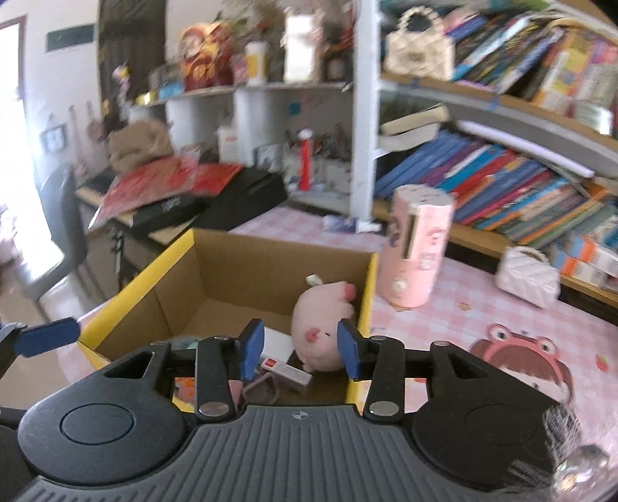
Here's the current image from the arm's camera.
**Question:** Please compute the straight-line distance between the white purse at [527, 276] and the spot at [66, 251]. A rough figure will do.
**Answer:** Approximately 1.67 meters

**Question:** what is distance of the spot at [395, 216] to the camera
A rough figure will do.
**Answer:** Approximately 0.36 meters

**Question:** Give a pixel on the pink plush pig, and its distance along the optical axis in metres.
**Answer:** [322, 328], 0.27 meters

